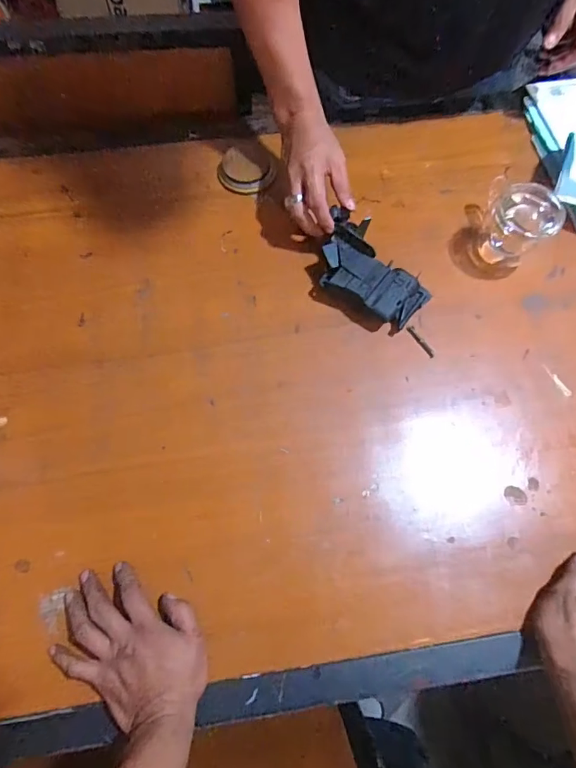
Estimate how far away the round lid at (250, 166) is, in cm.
67.4
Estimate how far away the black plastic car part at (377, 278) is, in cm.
59.7
